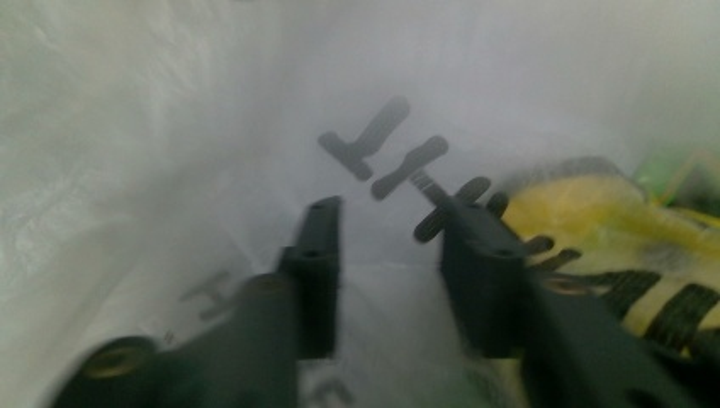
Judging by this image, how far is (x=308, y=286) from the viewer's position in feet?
0.250

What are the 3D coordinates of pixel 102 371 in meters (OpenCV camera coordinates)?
(-0.039, 0.025, 0.055)

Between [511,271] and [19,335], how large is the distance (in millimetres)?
164

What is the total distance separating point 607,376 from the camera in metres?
0.049

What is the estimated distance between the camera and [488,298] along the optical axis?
0.241 ft

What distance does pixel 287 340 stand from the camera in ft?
0.187

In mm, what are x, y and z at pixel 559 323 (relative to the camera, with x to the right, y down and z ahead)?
(33, 19, 60)

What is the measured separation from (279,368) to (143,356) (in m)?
0.025

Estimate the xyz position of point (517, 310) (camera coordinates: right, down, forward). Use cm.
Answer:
(3.2, 2.1, 7.5)

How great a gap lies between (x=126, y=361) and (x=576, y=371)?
0.220ft

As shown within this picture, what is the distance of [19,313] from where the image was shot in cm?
13.3

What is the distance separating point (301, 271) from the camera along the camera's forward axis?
7.6 cm

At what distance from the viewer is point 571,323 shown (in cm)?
6.0

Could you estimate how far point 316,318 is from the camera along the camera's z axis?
7.6 centimetres

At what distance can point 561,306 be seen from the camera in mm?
65
